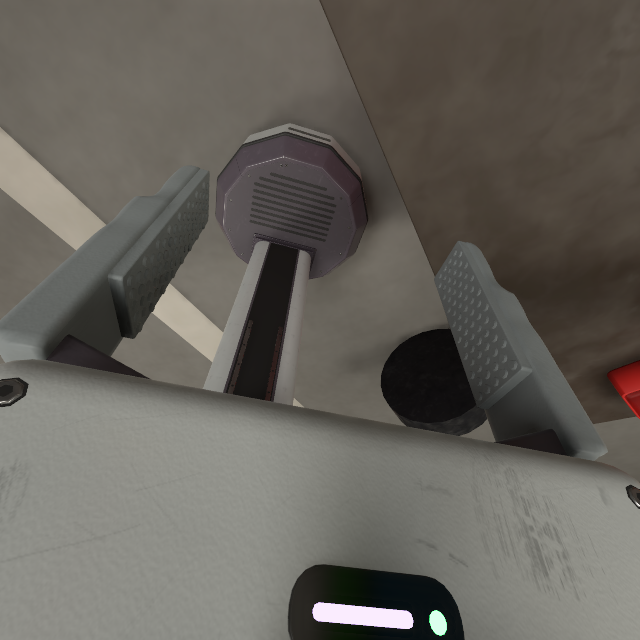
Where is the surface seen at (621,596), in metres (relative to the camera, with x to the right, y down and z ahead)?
(0.039, 0.036, 0.042)

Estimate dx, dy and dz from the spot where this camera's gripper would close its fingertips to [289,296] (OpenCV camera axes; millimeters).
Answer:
(-97, -32, 842)

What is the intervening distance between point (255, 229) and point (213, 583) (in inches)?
46.76

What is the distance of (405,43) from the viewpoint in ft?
0.87

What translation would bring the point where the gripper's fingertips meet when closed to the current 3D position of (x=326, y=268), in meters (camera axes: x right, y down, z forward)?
(0.019, -0.157, 1.107)

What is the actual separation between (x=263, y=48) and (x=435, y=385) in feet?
4.77

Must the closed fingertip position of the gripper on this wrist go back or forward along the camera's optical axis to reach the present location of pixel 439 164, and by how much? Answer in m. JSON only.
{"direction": "forward", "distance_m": 0.185}

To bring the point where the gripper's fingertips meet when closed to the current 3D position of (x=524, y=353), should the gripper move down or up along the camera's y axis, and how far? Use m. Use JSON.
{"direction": "down", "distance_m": 0.048}

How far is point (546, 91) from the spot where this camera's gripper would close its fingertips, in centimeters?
28.2

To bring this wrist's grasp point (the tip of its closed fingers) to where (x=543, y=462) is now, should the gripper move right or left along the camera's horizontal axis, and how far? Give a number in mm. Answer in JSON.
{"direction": "right", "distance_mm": 31}

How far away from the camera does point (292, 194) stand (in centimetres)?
105.6

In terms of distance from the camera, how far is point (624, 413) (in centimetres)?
60.6

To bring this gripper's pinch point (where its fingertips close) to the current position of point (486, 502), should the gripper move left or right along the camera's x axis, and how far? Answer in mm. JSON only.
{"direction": "right", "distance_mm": 18}

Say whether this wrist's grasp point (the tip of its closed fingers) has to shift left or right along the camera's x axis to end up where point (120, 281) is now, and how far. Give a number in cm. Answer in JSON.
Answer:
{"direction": "left", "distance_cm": 5.2}

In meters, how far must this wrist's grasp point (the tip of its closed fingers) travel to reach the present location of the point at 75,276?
0.10

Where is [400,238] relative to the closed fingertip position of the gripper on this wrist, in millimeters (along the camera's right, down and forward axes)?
(343, -315, 1281)

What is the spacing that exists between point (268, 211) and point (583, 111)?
0.93 m

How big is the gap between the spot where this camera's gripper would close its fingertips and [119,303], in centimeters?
8.8

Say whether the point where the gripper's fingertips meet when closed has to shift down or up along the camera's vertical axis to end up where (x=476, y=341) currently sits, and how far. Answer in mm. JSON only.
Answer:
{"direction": "down", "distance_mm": 46}

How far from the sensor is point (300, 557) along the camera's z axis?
0.04 metres
